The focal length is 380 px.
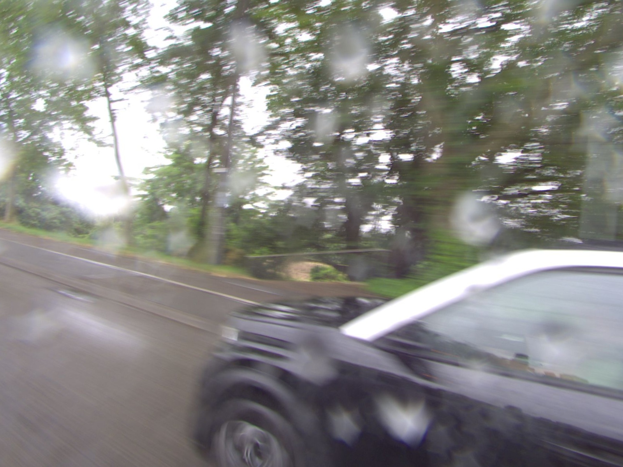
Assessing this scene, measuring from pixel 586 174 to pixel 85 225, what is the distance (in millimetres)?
60212

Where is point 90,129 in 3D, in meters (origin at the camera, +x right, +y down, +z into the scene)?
(-12.71, -5.76, 23.26)

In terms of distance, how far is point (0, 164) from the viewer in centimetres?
2342

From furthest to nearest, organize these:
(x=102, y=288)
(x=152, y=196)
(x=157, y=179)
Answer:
(x=152, y=196) → (x=157, y=179) → (x=102, y=288)

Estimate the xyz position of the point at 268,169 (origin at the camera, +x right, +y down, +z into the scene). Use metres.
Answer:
(-3.91, -5.74, 36.16)

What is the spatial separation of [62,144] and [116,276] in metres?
19.1

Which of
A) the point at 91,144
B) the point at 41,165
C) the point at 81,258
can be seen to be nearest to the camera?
the point at 81,258

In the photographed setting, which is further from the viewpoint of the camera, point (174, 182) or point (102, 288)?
point (174, 182)

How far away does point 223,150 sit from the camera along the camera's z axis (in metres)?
11.7

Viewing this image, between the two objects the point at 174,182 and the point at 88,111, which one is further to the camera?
the point at 174,182

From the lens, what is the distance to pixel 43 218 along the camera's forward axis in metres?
38.5

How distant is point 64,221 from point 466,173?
43498mm

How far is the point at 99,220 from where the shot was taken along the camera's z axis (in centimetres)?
5783

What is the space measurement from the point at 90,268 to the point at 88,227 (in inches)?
2021

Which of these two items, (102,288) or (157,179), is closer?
(102,288)

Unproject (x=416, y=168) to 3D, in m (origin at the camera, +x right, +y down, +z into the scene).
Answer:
(4.23, -2.49, 15.14)

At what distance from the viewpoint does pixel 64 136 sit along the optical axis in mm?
22389

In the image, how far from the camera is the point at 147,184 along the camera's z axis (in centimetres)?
3706

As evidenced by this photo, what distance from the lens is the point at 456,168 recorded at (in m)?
8.14

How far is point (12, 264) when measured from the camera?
10506 mm

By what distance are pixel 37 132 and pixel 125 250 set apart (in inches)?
422

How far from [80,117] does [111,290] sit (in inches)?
668

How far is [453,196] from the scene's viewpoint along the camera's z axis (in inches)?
324
